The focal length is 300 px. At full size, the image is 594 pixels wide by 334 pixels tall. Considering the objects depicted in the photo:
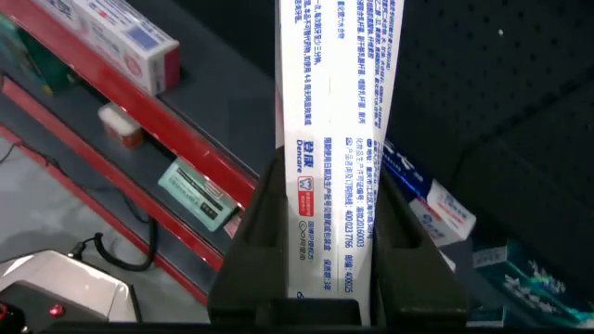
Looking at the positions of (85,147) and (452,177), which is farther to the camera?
(85,147)

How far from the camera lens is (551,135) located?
1.432 feet

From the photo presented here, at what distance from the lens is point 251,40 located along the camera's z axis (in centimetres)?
44.7

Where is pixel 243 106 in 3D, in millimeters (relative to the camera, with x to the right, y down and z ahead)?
(-69, -78, 387)

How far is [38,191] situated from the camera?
1.05 m

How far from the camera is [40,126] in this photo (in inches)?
40.44

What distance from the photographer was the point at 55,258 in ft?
2.69

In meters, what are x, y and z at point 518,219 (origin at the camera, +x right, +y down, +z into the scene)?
(0.356, 0.084, 0.491)

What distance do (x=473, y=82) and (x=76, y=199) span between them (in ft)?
4.07

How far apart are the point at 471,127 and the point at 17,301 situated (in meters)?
1.10

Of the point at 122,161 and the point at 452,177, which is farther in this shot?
the point at 122,161

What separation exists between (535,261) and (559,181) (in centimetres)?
17.3

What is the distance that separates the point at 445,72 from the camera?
1.495 feet

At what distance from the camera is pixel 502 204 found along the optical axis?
1.615 ft

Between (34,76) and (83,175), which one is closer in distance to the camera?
(34,76)

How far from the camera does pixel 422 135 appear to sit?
0.50m

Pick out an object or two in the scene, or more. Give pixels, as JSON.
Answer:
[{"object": "long white toothpaste box", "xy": [339, 102]}]

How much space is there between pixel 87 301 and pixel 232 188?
0.75m
